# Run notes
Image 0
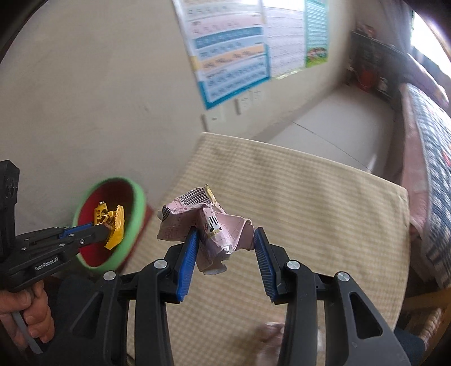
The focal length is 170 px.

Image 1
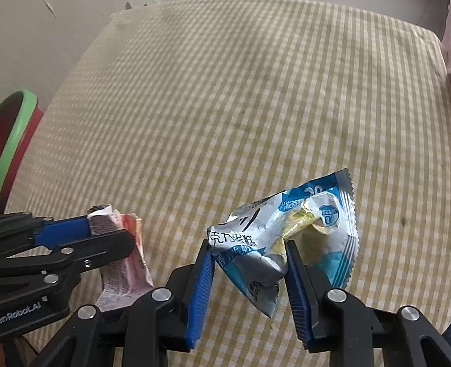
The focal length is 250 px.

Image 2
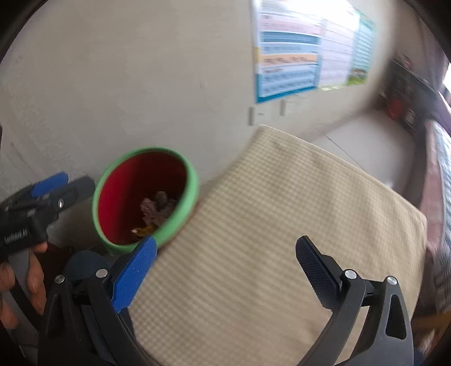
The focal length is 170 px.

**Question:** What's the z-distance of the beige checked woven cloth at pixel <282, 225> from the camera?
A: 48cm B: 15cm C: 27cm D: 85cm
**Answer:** C

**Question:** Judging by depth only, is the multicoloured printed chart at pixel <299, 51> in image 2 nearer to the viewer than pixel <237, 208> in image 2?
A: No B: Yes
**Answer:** A

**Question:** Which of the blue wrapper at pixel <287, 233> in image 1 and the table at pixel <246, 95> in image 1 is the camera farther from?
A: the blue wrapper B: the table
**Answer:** B

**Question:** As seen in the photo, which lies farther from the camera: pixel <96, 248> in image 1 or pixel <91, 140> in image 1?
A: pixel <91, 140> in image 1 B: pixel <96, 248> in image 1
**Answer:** A

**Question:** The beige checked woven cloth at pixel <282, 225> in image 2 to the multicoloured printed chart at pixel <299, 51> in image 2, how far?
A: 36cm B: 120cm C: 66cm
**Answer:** C

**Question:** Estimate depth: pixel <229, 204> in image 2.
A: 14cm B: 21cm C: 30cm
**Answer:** C

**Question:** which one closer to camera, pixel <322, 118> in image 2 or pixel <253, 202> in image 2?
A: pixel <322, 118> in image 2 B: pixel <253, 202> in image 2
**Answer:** B

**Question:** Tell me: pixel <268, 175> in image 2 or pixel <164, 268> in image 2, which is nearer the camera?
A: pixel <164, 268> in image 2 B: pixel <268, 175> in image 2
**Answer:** A

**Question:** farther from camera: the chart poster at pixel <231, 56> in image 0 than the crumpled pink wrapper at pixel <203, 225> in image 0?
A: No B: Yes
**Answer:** B

